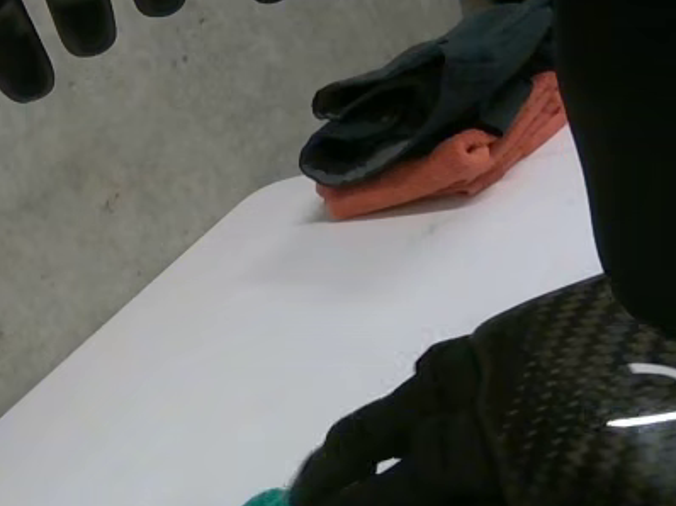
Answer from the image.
Are the camera and the spot at pixel column 126, row 382 separated by more than 20 centimeters? Reply YES or NO. Answer: YES
Could you figure out which of the spot at pixel column 158, row 129 and the spot at pixel column 547, row 367 is farther away? Answer: The spot at pixel column 158, row 129
What depth would a depth sensor at the camera report for the spot at pixel column 155, row 386? Answer: 54 centimeters
What's the depth of the spot at pixel column 131, row 128 in this frame? Answer: 81 centimeters
Estimate the distance that separates the spot at pixel column 486, row 12 and the spot at pixel column 131, row 128. Answer: 44 centimeters
Judging from the image, how far is the spot at pixel column 547, row 367 from the spot at pixel column 126, row 382? Answer: 49 centimeters
Could you tell me how far apart the spot at pixel column 527, row 472 and the spot at pixel column 155, row 386 really are? Answer: 45 centimeters
